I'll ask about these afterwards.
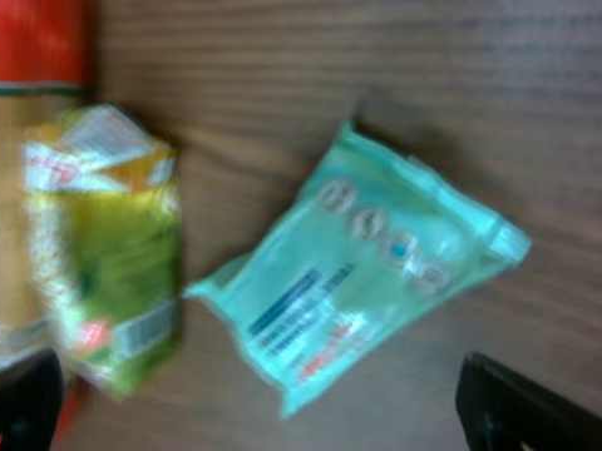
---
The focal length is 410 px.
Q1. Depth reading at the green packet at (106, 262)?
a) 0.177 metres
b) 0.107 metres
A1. a

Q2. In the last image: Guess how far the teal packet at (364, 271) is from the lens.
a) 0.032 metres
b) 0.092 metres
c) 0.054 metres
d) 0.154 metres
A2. d

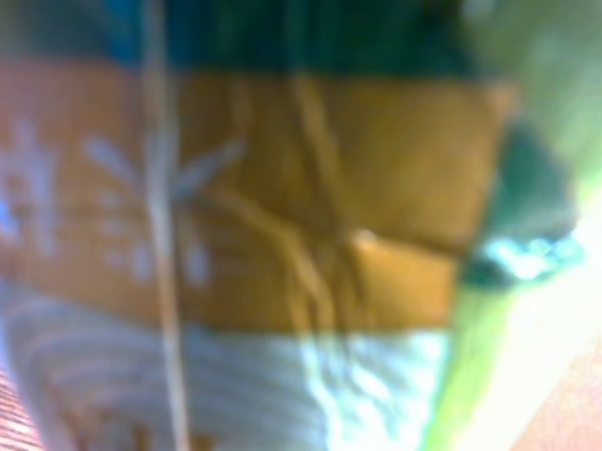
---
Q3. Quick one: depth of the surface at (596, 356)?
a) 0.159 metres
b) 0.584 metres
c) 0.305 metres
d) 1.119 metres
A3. c

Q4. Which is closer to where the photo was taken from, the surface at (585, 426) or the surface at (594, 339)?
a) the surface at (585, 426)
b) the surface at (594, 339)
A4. b

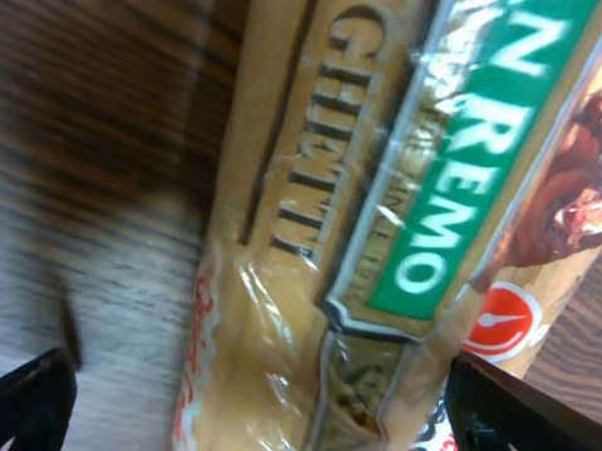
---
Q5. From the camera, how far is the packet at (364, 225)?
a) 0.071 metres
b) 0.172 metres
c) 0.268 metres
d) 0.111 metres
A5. a

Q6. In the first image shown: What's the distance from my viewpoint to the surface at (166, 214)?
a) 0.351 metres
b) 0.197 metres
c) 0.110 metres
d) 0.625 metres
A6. b

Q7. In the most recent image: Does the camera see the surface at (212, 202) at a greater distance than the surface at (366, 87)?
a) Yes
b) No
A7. a

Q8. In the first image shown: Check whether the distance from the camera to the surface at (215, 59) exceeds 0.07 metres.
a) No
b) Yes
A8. b

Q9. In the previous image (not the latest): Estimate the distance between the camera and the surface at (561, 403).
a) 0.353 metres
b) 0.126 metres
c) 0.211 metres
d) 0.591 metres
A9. a

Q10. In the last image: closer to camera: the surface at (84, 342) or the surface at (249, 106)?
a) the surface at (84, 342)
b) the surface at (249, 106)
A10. b

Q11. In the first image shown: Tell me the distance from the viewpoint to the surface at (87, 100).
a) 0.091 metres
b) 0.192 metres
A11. b

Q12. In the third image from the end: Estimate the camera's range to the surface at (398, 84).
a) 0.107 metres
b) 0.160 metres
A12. b

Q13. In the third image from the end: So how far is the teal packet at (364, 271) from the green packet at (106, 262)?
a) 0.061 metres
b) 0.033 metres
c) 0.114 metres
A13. c

